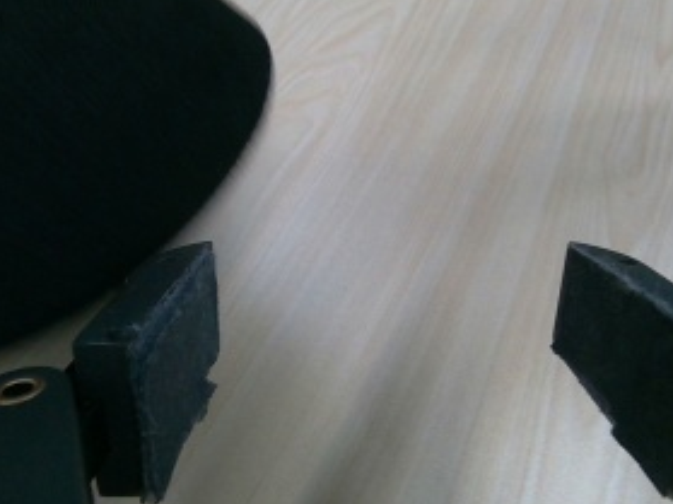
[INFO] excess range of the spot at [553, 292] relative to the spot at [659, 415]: 14.2 centimeters
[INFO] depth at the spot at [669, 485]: 7.3 centimeters
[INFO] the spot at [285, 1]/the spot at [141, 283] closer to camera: the spot at [141, 283]
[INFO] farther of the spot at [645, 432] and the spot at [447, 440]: the spot at [447, 440]
